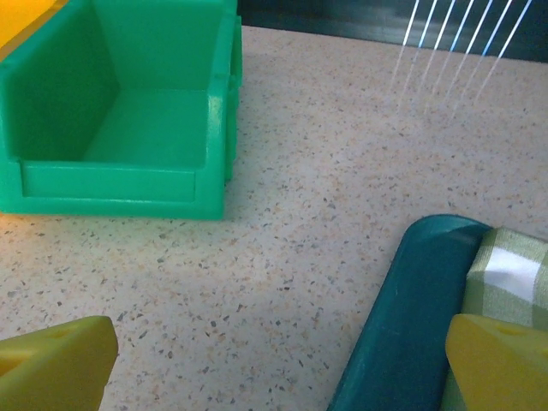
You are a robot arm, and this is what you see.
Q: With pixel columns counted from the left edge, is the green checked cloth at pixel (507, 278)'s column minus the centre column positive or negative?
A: positive
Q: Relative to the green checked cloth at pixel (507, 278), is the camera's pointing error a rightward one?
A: no
